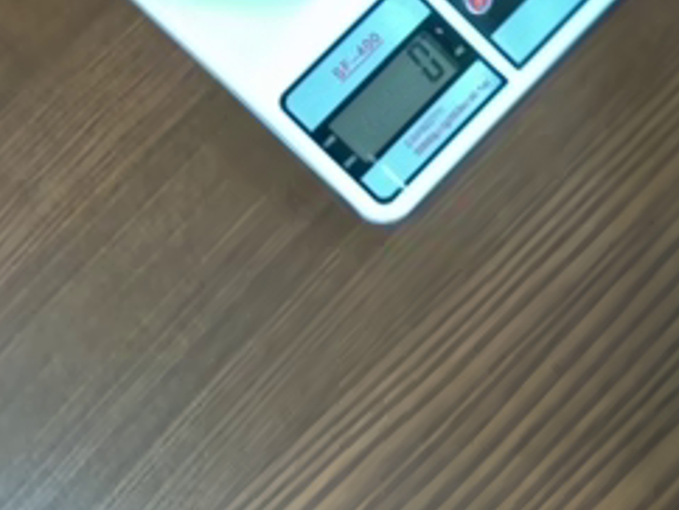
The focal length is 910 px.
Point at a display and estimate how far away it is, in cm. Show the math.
Position in the image: (419, 71)
Opposite edges: (346, 144), (441, 49)
Apparent size = √((441 - 346)² + (144 - 49)²) = 134 px
Actual size ≈ 5.0 cm
Distance = focal length × actual size / apparent size = 910 × 5.0 / 134 = 34.0 cm
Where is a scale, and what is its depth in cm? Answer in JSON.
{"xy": [380, 32], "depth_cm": 33.2}
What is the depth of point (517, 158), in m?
0.35
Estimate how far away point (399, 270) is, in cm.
34.5
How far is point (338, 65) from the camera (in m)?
0.33
